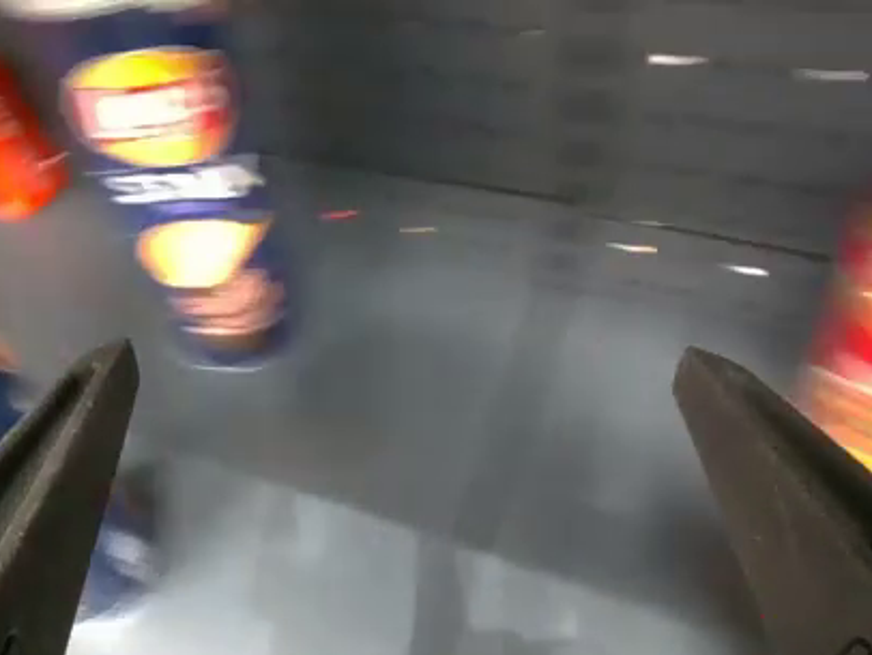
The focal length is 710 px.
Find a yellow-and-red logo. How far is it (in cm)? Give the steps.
Position in the image: (153, 106)
Endpoints: (143, 50), (160, 167)
Size in the image = sqrt((160 - 143)^2 + (167 - 50)^2) = 118 px
Actual size: about 4.5 cm
Depth = focal length * actual size / size in the image = 710 * 4.5 / 118 = 27.1 cm
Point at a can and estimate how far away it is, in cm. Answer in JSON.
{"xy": [134, 52], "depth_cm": 25.9}
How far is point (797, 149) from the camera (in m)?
0.310
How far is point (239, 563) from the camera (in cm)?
34.1
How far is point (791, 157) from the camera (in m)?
0.314
